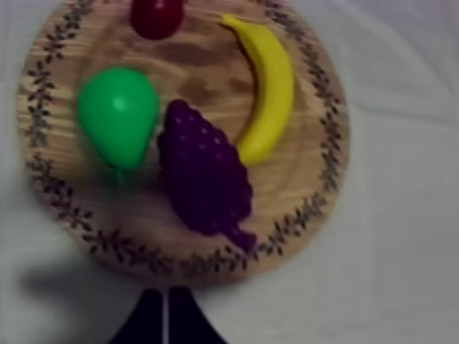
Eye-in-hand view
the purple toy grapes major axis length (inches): 5
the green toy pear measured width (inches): 2
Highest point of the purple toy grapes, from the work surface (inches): 2
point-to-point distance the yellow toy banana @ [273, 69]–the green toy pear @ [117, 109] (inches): 6
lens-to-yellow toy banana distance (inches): 13
